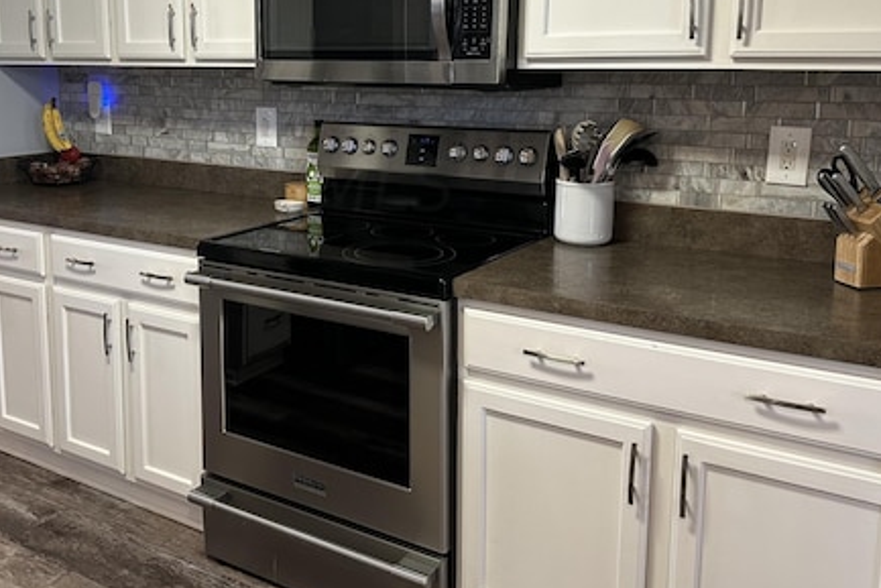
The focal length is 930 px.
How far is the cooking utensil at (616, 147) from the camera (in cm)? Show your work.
Opposite edges: (640, 123), (590, 182)
True span ≈ 18.9 cm
Span in the image = √((640 − 590)² + (182 − 123)²) = 77 px
Distance from the camera = focal length × true span / span in the image = 930 × 18.9 / 77 = 228.3 cm
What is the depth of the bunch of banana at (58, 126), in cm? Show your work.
Opposite edges: (43, 104), (72, 162)
True span ≈ 25.3 cm
Span in the image = √((72 − 43)² + (162 − 104)²) = 65 px
Distance from the camera = focal length × true span / span in the image = 930 × 25.3 / 65 = 362.0 cm
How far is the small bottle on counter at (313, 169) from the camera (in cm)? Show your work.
Opposite edges: (314, 122), (316, 206)
True span ≈ 26.0 cm
Span in the image = √((316 − 314)² + (206 − 122)²) = 84 px
Distance from the camera = focal length × true span / span in the image = 930 × 26.0 / 84 = 287.9 cm
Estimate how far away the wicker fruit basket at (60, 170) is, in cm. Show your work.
Opposite edges: (25, 171), (94, 169)
True span ≈ 25.6 cm
Span in the image = √((94 − 25)² + (171 − 169)²) = 69 px
Distance from the camera = focal length × true span / span in the image = 930 × 25.6 / 69 = 345.0 cm
